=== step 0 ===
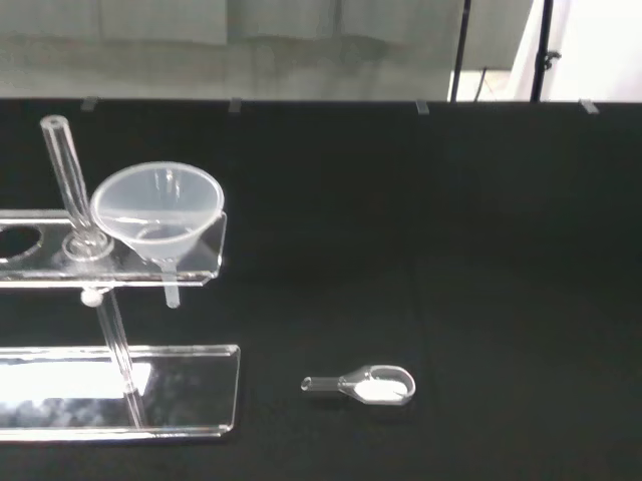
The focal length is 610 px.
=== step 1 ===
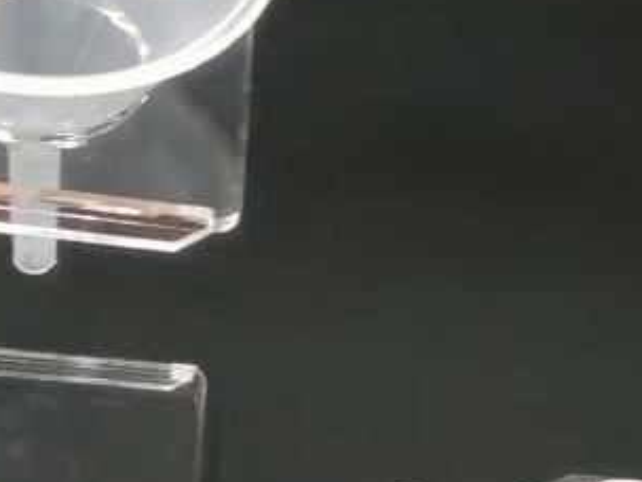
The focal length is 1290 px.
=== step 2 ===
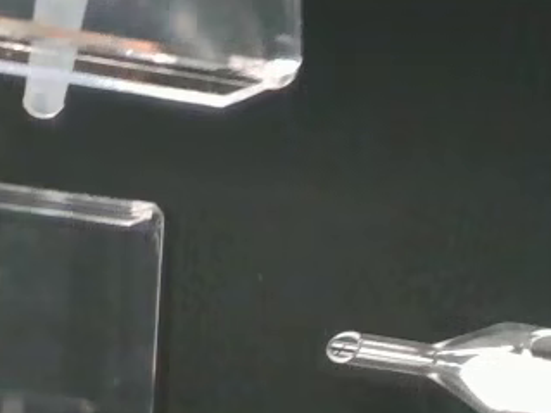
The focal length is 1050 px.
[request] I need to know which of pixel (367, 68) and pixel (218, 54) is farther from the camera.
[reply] Pixel (367, 68)
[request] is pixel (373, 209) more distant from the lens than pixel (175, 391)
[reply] Yes
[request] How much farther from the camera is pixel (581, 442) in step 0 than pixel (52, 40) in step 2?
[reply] 36.1 centimetres
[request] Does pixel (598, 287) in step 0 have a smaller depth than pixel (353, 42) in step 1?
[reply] No
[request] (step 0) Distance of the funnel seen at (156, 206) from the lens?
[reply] 46.6 centimetres
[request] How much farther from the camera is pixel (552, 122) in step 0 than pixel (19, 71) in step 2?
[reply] 79.4 centimetres
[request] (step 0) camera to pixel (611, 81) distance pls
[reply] 131.7 centimetres
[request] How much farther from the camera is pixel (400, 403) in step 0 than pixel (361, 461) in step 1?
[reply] 14.4 centimetres
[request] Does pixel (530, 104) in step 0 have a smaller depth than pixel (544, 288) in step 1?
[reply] No
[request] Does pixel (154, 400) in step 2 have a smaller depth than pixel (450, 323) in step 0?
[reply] Yes
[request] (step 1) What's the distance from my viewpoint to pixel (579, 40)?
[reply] 57.5 centimetres
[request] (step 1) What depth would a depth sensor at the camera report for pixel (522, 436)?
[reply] 44.2 centimetres
